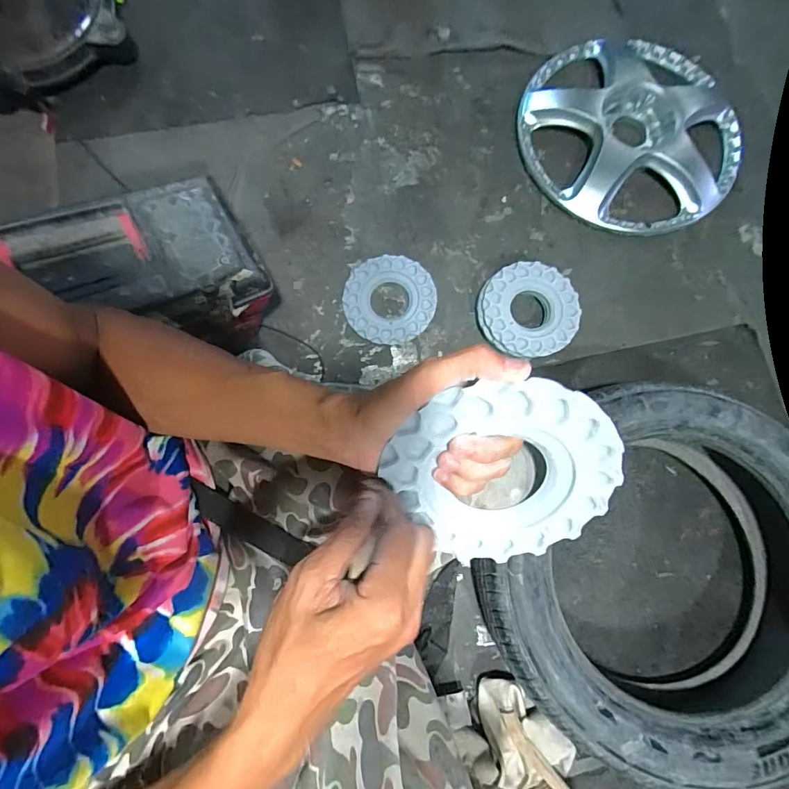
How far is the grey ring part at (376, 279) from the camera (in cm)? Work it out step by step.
Edges: (341, 300), (437, 300)
Real size ≈ 17.3 cm
Apparent size = 437 − 341 = 96 px
Focal length ≈ 440 px
Distance from the camera = focal length × real size ÷ apparent size = 440 × 17.3 ÷ 96 = 79.3 cm
